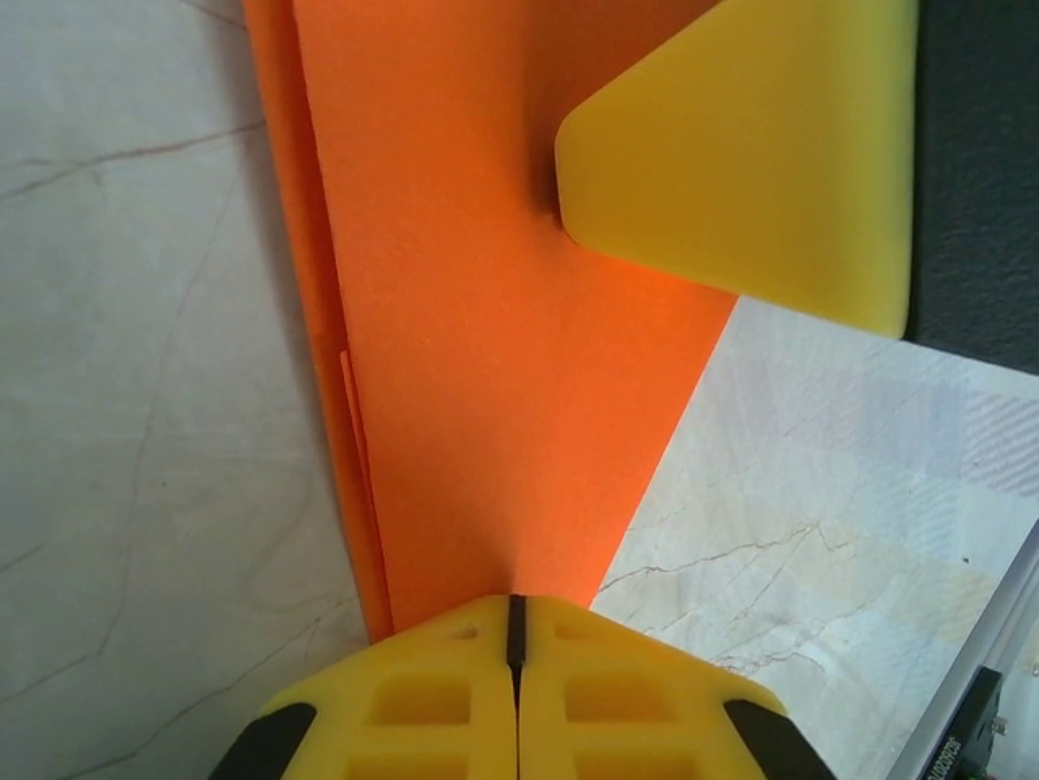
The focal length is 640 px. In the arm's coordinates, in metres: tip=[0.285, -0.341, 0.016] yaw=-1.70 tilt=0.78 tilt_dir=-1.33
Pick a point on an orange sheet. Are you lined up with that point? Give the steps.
Orange sheet: pixel (521, 366)
Going straight down, the gripper lands at: (501, 624)
Offset right in the image ≈ 0.001 m
Offset up in the image ≈ 0.038 m
Image right, in the arm's axes = (cos(yaw), sin(yaw)) = (cos(-1.70), sin(-1.70)) = (-0.129, -0.992)
Image up, in the arm's axes = (-sin(yaw), cos(yaw)) = (0.992, -0.129)
Move = offset right * image right + offset up * image up = 0.001 * (-0.129, -0.992) + 0.038 * (0.992, -0.129) = (0.038, -0.006) m
Target = tip + move = (0.285, -0.341) + (0.038, -0.006) = (0.323, -0.347) m
Length of the move = sqrt(0.038^2 + (-0.006)^2) = 0.038 m
Lined up (within 0.02 m)? 0.038 >= 0.02, so no
